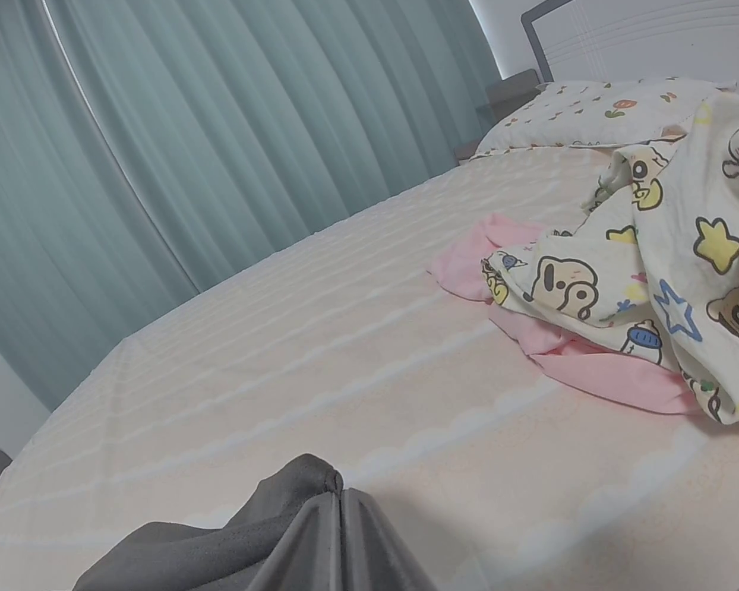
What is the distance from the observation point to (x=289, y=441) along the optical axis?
0.203m

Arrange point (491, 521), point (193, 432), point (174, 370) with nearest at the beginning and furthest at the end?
1. point (491, 521)
2. point (193, 432)
3. point (174, 370)

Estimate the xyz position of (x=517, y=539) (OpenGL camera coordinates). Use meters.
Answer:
(0.066, -0.098, -0.100)

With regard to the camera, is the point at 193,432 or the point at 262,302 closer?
the point at 193,432

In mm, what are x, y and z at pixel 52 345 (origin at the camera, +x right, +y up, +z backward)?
(-2011, -255, -1342)

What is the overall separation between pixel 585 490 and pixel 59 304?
2226 millimetres

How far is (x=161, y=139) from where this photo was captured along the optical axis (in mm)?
1129

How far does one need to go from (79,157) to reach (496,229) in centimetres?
179.3

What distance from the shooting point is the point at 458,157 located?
1387 millimetres

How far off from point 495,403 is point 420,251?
0.971 ft

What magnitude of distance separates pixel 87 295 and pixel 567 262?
6.597 ft

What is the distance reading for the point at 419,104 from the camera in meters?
1.311

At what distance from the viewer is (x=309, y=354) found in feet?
1.000

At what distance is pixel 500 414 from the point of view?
162mm

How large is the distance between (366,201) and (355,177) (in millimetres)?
116

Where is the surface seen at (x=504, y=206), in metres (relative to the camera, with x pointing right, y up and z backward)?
(0.207, 0.137, -0.457)

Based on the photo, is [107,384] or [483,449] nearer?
[483,449]

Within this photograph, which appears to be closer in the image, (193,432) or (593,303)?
(593,303)

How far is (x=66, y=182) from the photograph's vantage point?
107.5 centimetres

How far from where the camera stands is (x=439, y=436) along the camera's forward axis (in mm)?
164

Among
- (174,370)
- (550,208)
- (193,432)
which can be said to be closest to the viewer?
(193,432)

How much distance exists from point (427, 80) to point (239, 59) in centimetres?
81.6

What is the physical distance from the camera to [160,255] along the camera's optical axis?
130.2 cm
